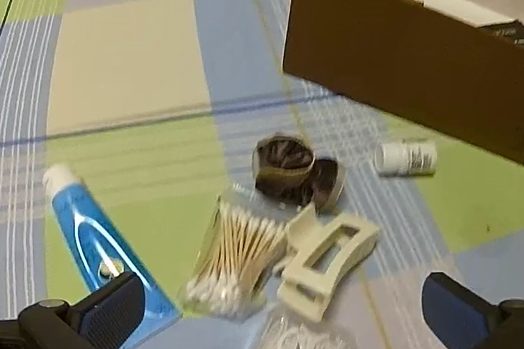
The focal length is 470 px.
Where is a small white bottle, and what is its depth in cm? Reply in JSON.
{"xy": [395, 157], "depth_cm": 36.1}
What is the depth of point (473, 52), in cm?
33.2
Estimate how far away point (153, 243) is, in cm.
31.8
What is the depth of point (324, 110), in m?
0.410
